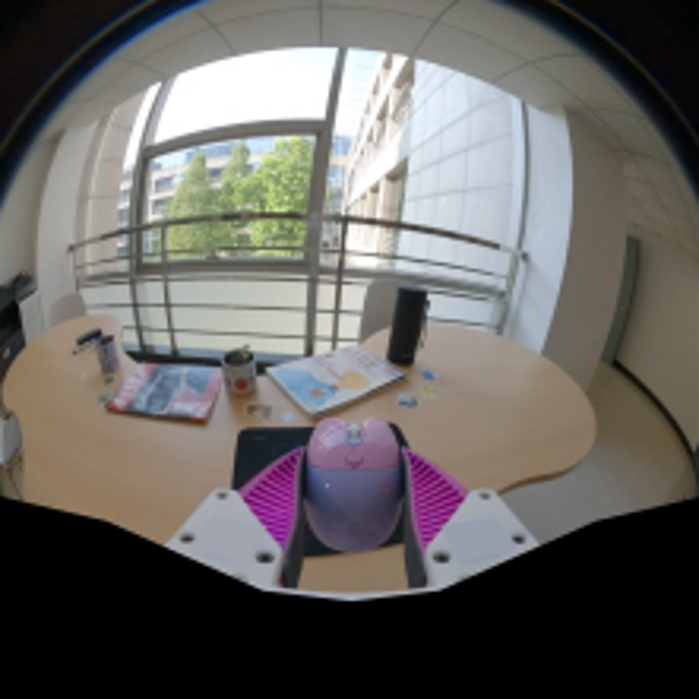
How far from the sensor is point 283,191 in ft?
5.221

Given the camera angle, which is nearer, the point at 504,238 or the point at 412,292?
the point at 412,292

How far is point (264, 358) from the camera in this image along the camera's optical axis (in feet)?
6.545

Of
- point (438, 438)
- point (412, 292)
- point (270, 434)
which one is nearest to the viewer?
point (270, 434)

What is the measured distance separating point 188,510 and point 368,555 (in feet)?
0.843

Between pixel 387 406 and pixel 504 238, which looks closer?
pixel 387 406

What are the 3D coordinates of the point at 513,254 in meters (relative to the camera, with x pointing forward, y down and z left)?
(1.743, -0.723, -1.247)

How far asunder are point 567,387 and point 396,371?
61.9 centimetres

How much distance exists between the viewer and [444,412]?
22.46 inches

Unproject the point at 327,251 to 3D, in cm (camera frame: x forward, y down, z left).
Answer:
(174.6, -64.7, 14.7)

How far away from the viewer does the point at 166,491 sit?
1.008ft

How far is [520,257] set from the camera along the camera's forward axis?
1.746 meters

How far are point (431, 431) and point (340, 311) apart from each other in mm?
1442

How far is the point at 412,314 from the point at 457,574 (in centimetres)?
67.2

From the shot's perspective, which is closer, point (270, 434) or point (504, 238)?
point (270, 434)

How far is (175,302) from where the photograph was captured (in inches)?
70.66

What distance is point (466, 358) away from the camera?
0.833 m

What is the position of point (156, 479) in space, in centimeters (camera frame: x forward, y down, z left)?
(32.2, 20.7, 31.0)

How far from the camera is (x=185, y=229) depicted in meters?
1.576

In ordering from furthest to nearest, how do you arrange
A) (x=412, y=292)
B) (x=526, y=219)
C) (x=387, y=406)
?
1. (x=526, y=219)
2. (x=412, y=292)
3. (x=387, y=406)

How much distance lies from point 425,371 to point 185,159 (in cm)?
215.0

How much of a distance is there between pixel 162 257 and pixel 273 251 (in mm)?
870

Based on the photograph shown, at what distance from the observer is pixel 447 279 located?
1.947 m
